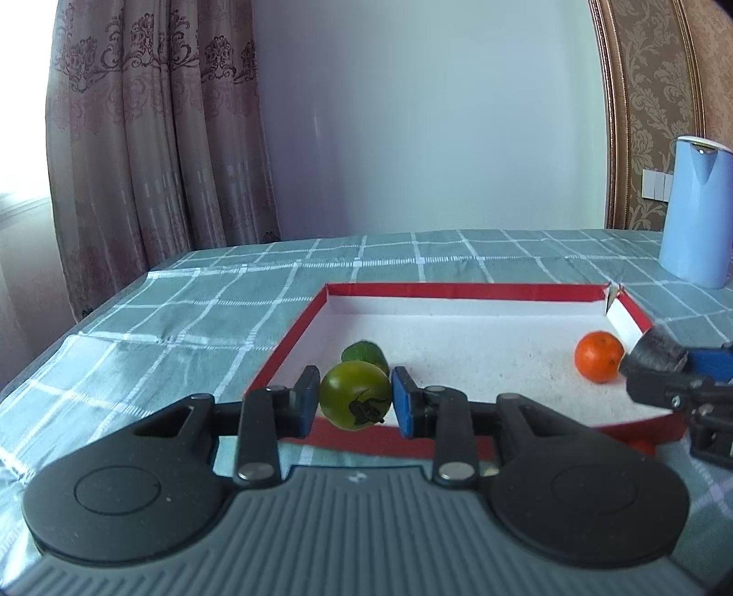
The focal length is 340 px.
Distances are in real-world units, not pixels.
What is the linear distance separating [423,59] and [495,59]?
0.239m

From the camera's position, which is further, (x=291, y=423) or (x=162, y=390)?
(x=162, y=390)

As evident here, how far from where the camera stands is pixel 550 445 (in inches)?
2.41

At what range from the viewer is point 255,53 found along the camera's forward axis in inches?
42.22

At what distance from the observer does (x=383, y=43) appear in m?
0.945

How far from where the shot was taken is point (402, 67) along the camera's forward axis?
0.968 meters

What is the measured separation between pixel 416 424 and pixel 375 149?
1.158 meters

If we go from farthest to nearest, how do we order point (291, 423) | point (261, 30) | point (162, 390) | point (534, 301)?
point (261, 30) → point (534, 301) → point (162, 390) → point (291, 423)

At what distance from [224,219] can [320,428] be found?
1.127 m

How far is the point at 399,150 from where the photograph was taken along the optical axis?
3.603 feet

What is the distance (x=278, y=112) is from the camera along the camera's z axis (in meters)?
1.168

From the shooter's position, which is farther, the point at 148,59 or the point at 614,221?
the point at 614,221

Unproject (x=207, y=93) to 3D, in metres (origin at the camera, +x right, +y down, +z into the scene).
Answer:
(-0.523, -0.691, 0.971)

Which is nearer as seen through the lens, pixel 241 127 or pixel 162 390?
pixel 162 390

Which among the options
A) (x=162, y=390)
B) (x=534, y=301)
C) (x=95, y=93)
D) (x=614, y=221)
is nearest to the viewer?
(x=162, y=390)

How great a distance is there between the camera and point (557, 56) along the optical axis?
75.7cm

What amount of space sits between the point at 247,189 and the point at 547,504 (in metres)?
1.317

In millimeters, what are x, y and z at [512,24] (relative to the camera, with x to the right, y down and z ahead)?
(505, -867, 769)

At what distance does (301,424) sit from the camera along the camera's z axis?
10.0 centimetres

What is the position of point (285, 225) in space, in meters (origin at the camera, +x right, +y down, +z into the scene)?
(-0.291, -0.269, 1.360)

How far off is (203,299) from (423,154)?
905 millimetres

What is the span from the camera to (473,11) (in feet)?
2.611

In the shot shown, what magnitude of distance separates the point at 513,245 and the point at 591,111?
0.732m
